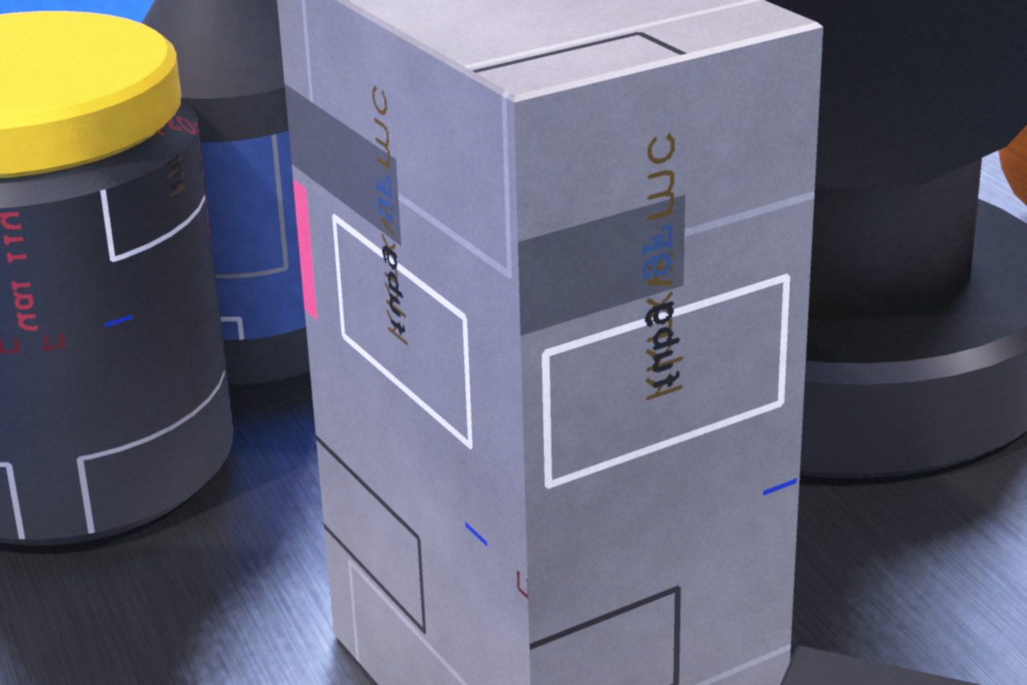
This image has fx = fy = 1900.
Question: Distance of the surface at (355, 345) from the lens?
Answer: approx. 38.9 centimeters

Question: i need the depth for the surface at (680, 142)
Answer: approx. 32.5 centimeters

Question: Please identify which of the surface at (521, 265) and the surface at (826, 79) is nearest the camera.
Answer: the surface at (521, 265)

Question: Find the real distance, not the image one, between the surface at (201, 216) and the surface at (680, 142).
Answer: approx. 18.9 centimeters

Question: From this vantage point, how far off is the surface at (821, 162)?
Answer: approx. 47.0 centimeters

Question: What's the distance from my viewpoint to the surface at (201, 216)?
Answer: approx. 48.0 centimeters

